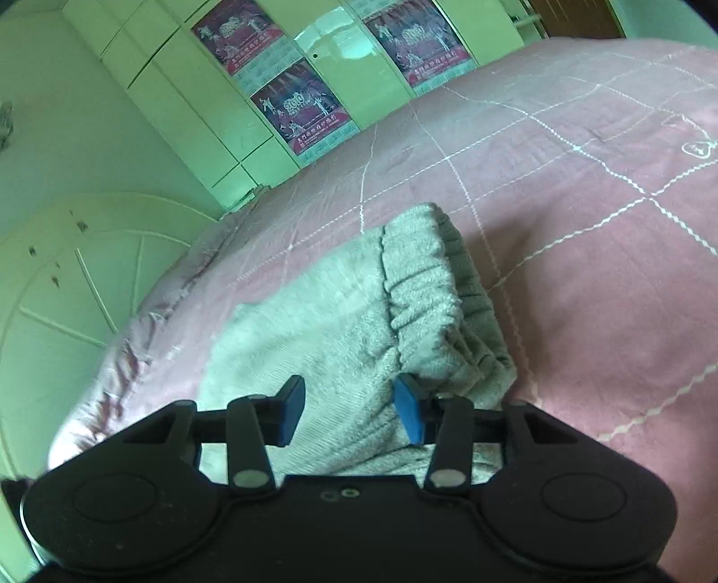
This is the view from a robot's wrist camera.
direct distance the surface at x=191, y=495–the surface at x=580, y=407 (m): 0.167
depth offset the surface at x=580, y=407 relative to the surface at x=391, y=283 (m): -0.074
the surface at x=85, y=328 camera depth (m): 0.925
